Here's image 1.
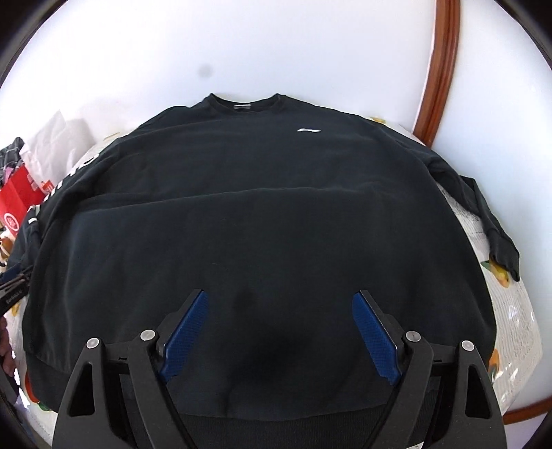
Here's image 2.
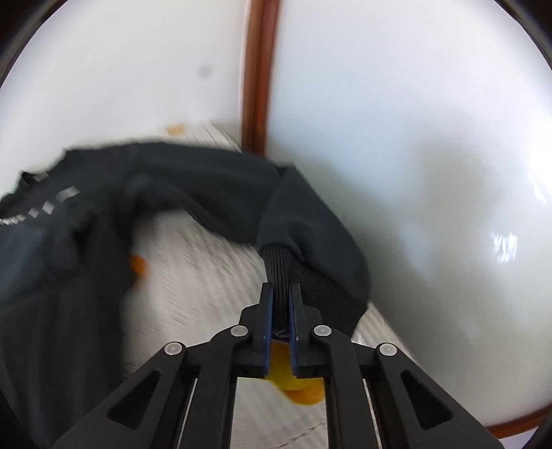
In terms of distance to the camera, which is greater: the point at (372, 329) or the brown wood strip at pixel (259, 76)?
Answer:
The brown wood strip at pixel (259, 76)
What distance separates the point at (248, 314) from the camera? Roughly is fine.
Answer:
9 centimeters
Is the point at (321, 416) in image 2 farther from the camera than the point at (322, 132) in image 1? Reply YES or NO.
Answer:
NO
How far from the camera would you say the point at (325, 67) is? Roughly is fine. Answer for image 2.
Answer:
26 centimeters
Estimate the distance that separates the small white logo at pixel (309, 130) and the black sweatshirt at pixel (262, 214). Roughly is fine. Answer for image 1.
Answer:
25 centimeters
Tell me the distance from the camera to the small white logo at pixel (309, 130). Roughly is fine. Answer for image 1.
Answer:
35 centimeters
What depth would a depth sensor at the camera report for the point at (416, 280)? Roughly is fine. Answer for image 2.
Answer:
26 centimeters
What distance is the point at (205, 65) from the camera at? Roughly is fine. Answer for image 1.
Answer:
35 centimeters
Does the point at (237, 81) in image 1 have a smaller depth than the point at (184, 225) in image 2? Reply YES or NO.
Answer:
NO
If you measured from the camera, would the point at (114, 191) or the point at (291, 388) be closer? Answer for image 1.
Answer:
The point at (291, 388)
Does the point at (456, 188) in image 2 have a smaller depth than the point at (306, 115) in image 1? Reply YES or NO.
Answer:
YES
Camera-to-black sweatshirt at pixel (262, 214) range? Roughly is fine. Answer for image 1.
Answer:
18 centimeters
